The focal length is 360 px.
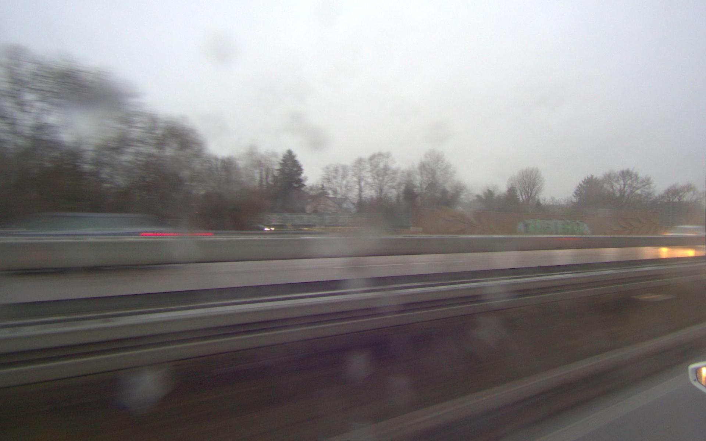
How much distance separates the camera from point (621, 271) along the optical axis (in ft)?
18.5

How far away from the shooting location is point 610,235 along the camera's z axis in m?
5.81

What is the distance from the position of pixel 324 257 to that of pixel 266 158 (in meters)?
38.7

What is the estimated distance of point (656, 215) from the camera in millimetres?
48566

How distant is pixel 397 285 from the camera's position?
4095mm

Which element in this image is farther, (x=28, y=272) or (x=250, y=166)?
(x=250, y=166)

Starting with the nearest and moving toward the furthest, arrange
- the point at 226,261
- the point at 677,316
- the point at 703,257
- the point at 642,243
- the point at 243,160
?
the point at 226,261 → the point at 677,316 → the point at 642,243 → the point at 703,257 → the point at 243,160

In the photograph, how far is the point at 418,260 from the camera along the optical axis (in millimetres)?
4146

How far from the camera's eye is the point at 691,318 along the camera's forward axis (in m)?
5.53

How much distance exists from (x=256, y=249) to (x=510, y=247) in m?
3.25

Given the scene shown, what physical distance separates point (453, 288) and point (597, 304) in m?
3.79

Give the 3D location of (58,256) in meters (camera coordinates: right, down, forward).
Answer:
(-1.91, 0.21, 2.33)

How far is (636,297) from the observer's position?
6869mm

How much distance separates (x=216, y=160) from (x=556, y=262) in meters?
31.3

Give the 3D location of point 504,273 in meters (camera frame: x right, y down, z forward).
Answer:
(2.04, 0.67, 4.98)

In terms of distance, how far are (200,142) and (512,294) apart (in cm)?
3020

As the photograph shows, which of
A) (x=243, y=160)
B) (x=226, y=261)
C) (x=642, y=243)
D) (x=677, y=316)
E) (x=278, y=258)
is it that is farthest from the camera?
(x=243, y=160)

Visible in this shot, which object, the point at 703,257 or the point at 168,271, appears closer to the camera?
the point at 168,271

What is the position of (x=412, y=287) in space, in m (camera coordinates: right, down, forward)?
(0.61, 0.67, 3.89)

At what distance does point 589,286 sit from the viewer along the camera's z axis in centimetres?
513

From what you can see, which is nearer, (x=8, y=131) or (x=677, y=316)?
(x=677, y=316)

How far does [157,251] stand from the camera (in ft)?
8.58

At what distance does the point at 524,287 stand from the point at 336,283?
237 centimetres
